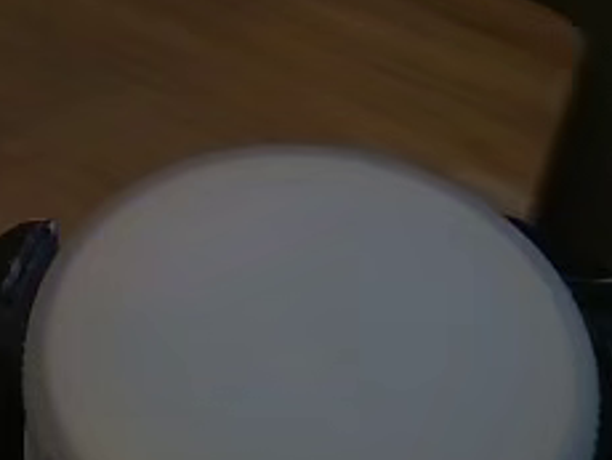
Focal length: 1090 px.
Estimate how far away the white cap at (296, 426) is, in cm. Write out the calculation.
Actual size ~ 3.4 cm
Edges: (27, 426), (594, 426)
Size in pixels = 594 - 27 = 567 px
Depth = focal length * actual size / size in pixels = 1090 * 3.4 / 567 = 6.5 cm
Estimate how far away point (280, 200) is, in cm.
7.5
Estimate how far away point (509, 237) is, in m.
0.073
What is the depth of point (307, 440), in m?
0.062
